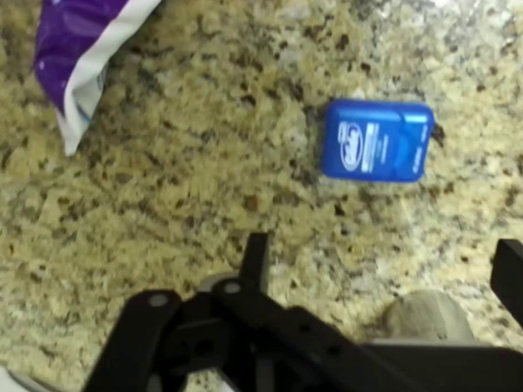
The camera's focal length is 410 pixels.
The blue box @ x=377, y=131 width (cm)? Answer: About 4.6 cm.
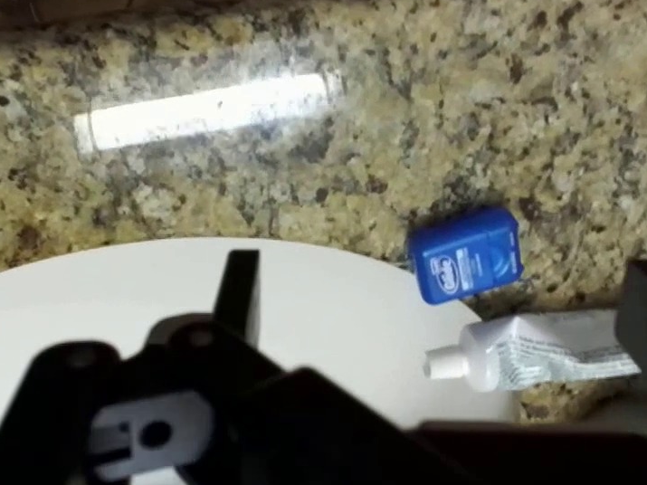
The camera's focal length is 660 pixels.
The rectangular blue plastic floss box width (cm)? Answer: About 5.1 cm.
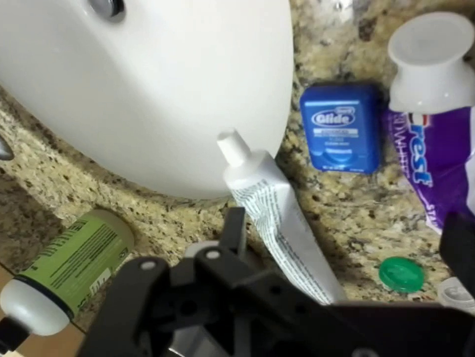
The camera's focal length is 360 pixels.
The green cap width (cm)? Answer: About 3.2 cm.
